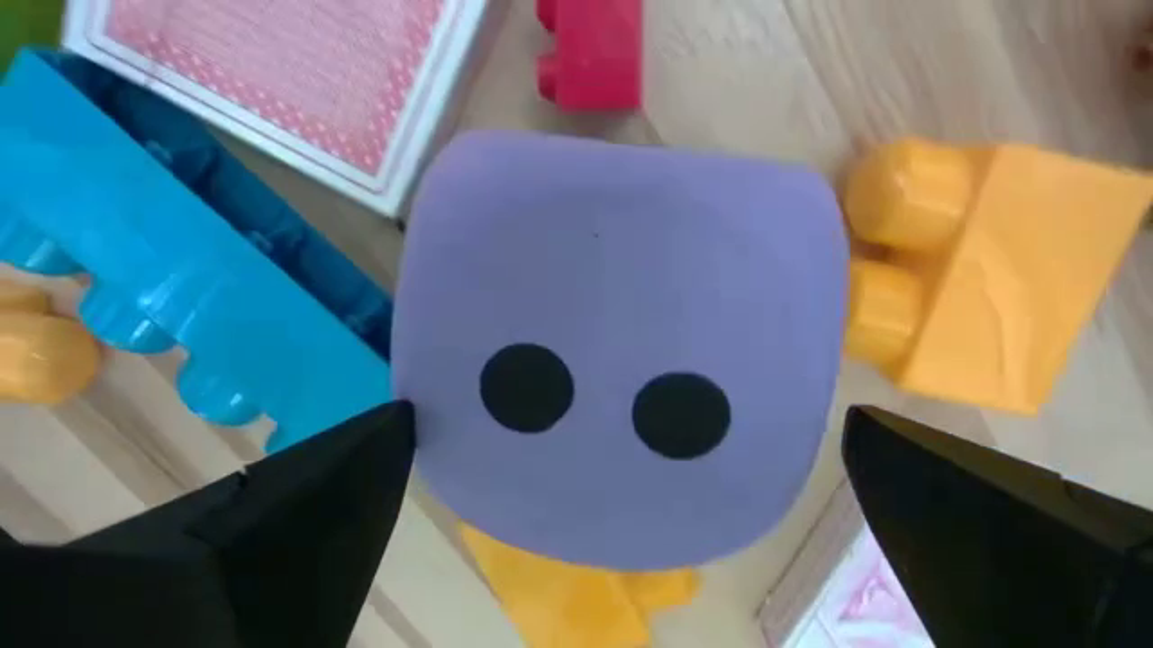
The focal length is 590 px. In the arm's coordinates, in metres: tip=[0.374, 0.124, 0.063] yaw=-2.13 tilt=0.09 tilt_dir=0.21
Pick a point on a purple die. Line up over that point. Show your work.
Purple die: at (622, 386)
Going straight down, the gripper lands at: (634, 427)
Offset right in the picture ≈ -0.002 m
Offset up in the picture ≈ 0.009 m
Picture right, in the arm's axes = (cos(yaw), sin(yaw)) = (cos(-2.13), sin(-2.13)) = (-0.531, -0.848)
Picture up, in the arm's axes = (-sin(yaw), cos(yaw)) = (0.848, -0.531)
Move = offset right × picture right + offset up × picture up = -0.002 × (-0.531, -0.848) + 0.009 × (0.848, -0.531) = (0.009, -0.003) m
Target = tip + move = (0.374, 0.124) + (0.009, -0.003) = (0.383, 0.121) m
Length of the move = √(0.009² + (-0.003)²) = 0.009 m
Lined up already (within 0.02 m)? 0.009 < 0.02, so yes
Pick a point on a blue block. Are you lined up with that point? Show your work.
Blue block: at (172, 290)
Going straight down, the gripper lands at: (634, 427)
Offset right in the picture ≈ -0.121 m
Offset up in the picture ≈ 0.014 m
Picture right, in the arm's axes = (cos(yaw), sin(yaw)) = (cos(-2.13), sin(-2.13)) = (-0.531, -0.848)
Picture up, in the arm's axes = (-sin(yaw), cos(yaw)) = (0.848, -0.531)
Move = offset right × picture right + offset up × picture up = -0.121 × (-0.531, -0.848) + 0.014 × (0.848, -0.531) = (0.076, 0.095) m
Target = tip + move = (0.374, 0.124) + (0.076, 0.095) = (0.450, 0.219) m
Length of the move = √(0.076² + 0.095²) = 0.122 m
Lined up (within 0.02 m)? 0.122 ≥ 0.02, so no
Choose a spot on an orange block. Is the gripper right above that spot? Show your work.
Orange block: at (991, 297)
Going straight down, the gripper lands at: (634, 427)
Offset right in the picture ≈ 0.087 m
Offset up in the picture ≈ 0.016 m
Picture right, in the arm's axes = (cos(yaw), sin(yaw)) = (cos(-2.13), sin(-2.13)) = (-0.531, -0.848)
Picture up, in the arm's axes = (-sin(yaw), cos(yaw)) = (0.848, -0.531)
Move = offset right × picture right + offset up × picture up = 0.087 × (-0.531, -0.848) + 0.016 × (0.848, -0.531) = (-0.033, -0.082) m
Target = tip + move = (0.374, 0.124) + (-0.033, -0.082) = (0.341, 0.042) m
Length of the move = √((-0.033)² + (-0.082)²) = 0.088 m
Lined up (within 0.02 m)? 0.088 ≥ 0.02, so no
